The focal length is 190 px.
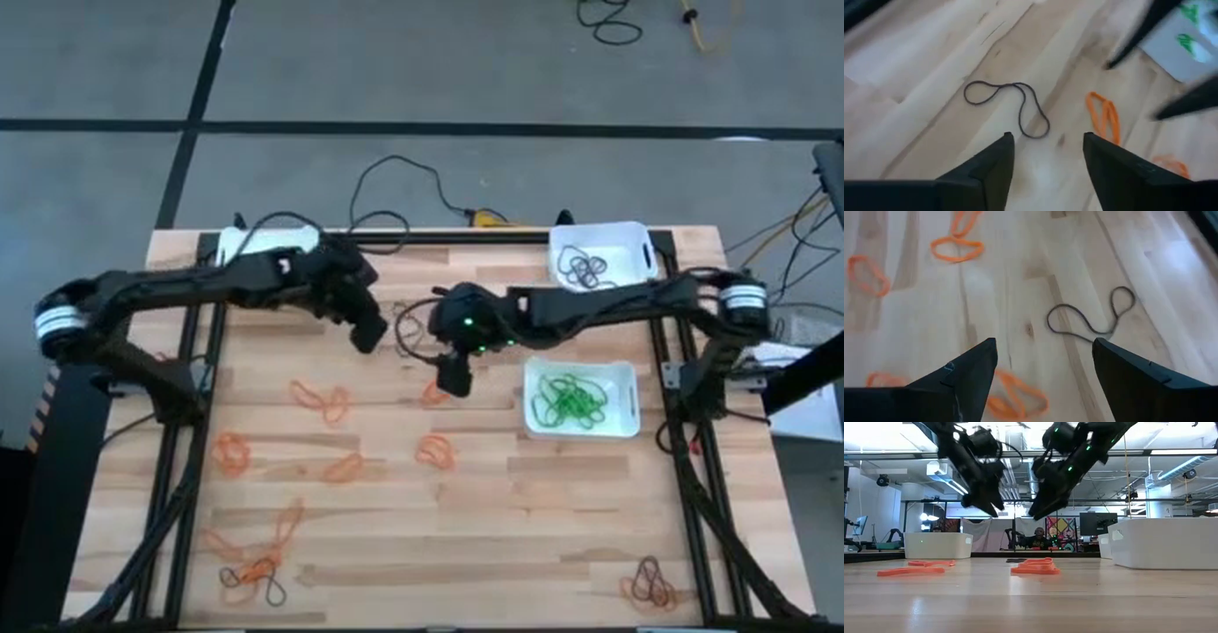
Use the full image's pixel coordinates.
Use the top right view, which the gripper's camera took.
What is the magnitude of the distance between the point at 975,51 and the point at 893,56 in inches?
3.69

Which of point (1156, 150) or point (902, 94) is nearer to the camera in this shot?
point (902, 94)

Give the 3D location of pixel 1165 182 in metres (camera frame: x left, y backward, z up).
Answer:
(-0.039, -0.055, -0.022)

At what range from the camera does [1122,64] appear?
30.6 cm

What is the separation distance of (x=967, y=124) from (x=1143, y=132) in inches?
9.95

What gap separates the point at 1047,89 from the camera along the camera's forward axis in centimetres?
26.1

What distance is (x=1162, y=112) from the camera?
0.533ft

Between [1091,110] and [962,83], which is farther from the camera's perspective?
[1091,110]

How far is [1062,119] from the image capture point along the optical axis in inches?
10.05

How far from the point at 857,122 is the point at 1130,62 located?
375mm

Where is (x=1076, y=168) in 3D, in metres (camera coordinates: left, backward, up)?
(-0.057, -0.244, -0.079)

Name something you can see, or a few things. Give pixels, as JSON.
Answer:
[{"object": "dark rubber band", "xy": [1021, 110]}]

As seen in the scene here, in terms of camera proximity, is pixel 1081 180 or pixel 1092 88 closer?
pixel 1081 180

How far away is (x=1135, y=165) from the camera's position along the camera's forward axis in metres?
0.07

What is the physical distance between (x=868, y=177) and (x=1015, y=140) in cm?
15.3

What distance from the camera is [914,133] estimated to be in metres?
0.21

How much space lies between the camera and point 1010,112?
0.786 ft

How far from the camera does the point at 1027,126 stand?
24.1 centimetres
